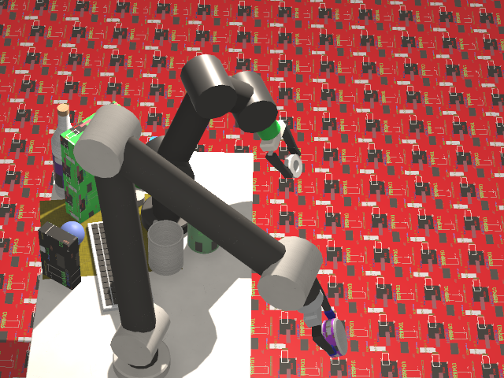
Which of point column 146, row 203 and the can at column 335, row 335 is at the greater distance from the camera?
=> point column 146, row 203
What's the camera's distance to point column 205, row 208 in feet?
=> 10.4
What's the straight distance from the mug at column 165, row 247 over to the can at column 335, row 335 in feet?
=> 2.2
